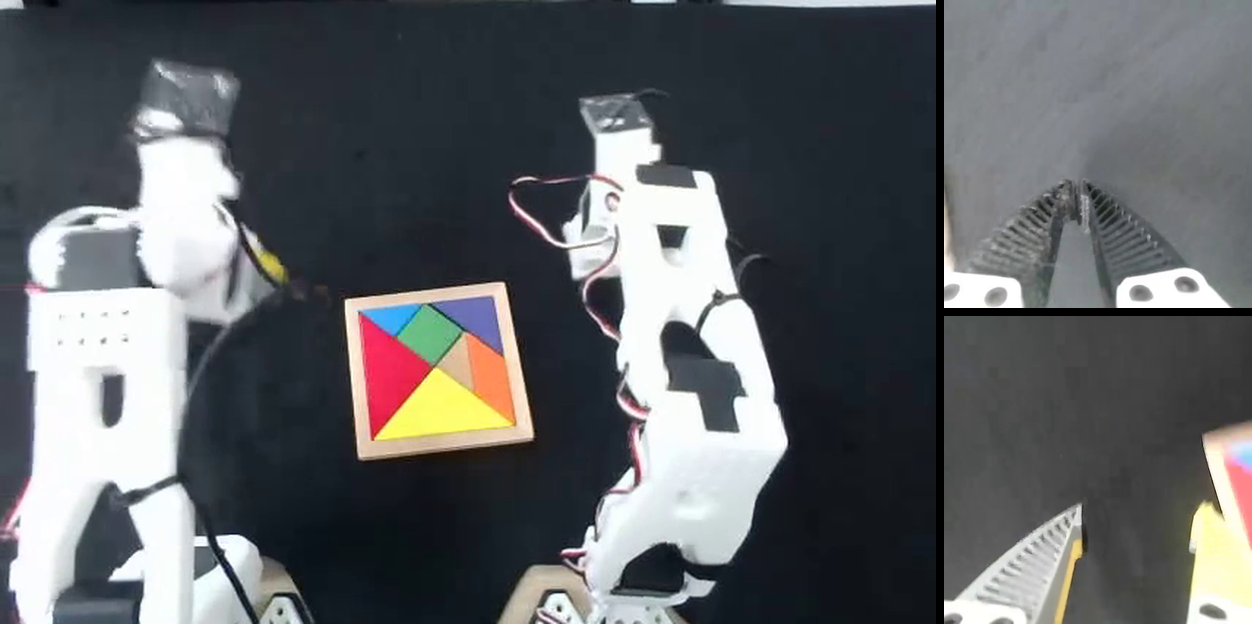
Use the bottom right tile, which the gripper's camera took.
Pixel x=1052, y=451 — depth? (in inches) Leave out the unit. 9.5
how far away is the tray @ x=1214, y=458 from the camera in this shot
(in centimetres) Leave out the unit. 22.4
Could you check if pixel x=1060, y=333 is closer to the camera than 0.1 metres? nope
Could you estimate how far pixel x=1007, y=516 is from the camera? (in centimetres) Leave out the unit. 24.9
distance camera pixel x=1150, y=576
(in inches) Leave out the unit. 9.4
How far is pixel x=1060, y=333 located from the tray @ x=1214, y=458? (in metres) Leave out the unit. 0.148
